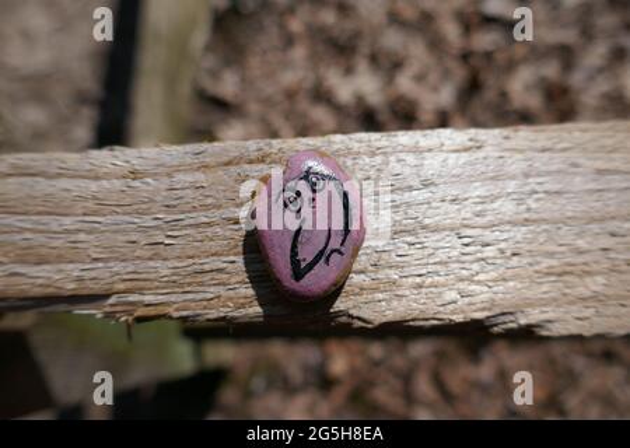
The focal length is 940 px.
Now find how far the surface at (599, 254) is from the painted rock seen at (310, 226). I need it in mm. Answer in JSON. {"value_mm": 97}
Work out how far the surface at (140, 275) is from the surface at (164, 265). I need it in mm. Answer in JSON. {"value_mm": 8}
So how far away from us is the painted rock seen at (310, 226) in this picture, in mm? Answer in JSON. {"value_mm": 315}
the depth at the surface at (436, 199), in mm? Answer in JSON. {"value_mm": 314}
Range to the surface at (164, 265), in mm? Answer in JSON. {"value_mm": 310}
Depth reading at the surface at (140, 275), in mm? Answer in JSON. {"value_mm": 310}
Need depth of the surface at (599, 254) from the camera. I need it in mm. Answer in JSON. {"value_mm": 313}
